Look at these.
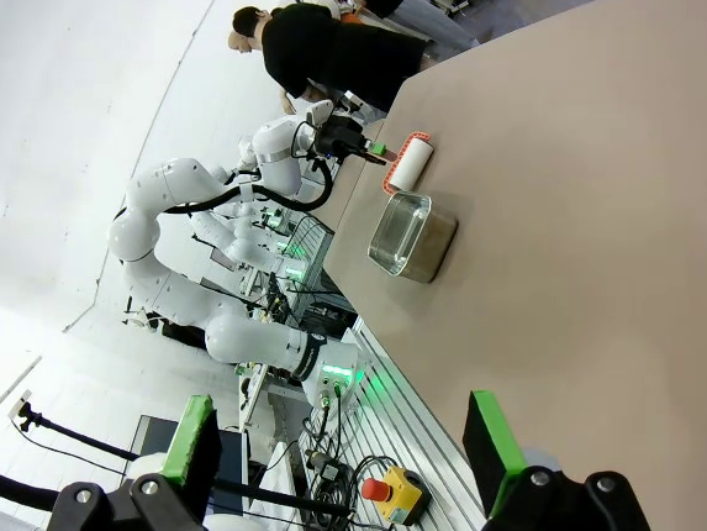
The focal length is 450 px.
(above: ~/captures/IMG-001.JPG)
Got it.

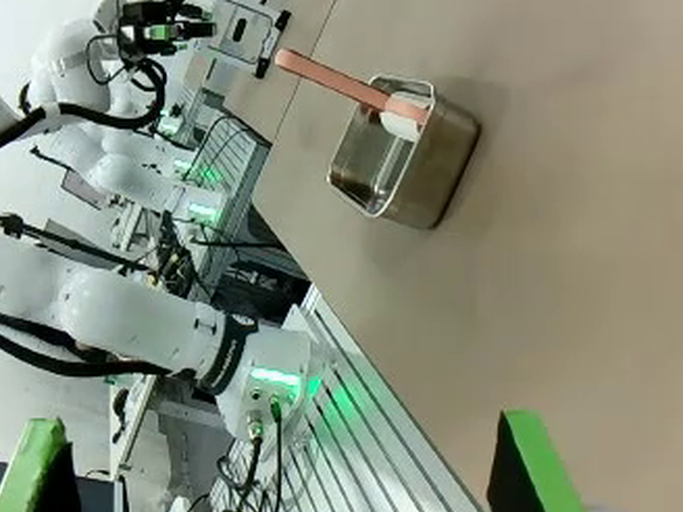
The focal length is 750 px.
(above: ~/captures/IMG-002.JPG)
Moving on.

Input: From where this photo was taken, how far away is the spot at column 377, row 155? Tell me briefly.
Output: It's about 78.7 cm away.
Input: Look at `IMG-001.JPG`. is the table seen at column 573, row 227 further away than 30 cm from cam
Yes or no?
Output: yes
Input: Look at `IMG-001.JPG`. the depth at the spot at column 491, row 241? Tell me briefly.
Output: Roughly 54.5 cm.
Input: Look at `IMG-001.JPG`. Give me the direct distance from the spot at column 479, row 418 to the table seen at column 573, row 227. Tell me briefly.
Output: roughly 36.1 cm
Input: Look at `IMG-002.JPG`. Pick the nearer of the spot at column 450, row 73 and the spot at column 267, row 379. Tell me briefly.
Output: The spot at column 450, row 73 is closest.
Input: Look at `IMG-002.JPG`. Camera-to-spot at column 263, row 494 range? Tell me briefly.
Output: Depth: 113.7 cm.
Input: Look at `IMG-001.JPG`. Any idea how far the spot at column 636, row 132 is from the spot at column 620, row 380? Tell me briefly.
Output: Close to 24.0 cm.
